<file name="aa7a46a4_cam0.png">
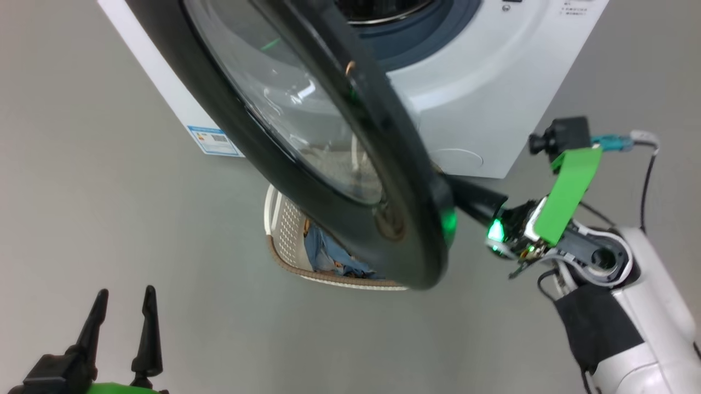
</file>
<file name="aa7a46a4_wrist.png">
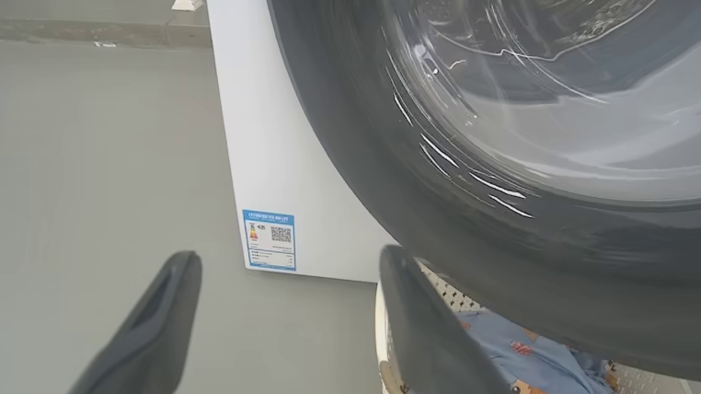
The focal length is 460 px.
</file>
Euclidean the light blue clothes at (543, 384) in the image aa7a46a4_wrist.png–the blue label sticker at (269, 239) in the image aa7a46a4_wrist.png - 0.338 metres.
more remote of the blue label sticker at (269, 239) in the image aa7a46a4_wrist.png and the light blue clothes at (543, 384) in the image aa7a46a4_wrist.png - The blue label sticker.
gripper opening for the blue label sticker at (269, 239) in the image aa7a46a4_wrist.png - 0.065 metres.
